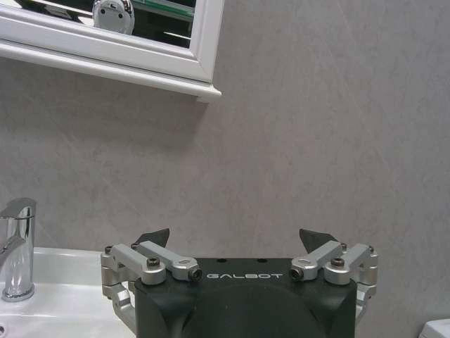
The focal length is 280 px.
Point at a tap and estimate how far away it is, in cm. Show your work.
Pixel: (16, 250)
Endpoints: (17, 198), (17, 301)
Apparent size = 301 - 198 = 103 px
Real size ≈ 19.7 cm
Distance from the camera = focal length · real size / apparent size = 280 · 19.7 / 103 = 53.6 cm
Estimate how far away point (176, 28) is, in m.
0.51
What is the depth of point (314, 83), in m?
0.66
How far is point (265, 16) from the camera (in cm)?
61.1
